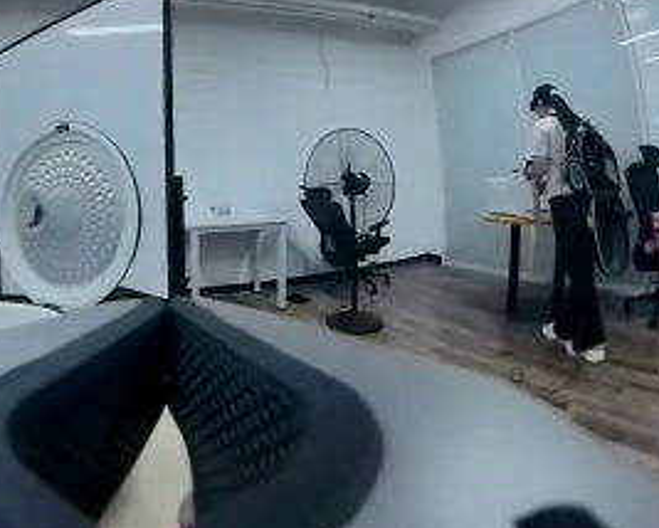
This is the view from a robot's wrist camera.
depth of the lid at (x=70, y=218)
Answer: 0.42 meters
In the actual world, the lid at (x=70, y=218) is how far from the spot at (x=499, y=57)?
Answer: 4.20 meters
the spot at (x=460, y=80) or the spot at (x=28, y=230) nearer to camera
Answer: The spot at (x=28, y=230)
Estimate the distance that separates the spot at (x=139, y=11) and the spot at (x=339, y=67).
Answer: 3.40 meters
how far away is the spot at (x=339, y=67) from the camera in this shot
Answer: 3.75 meters
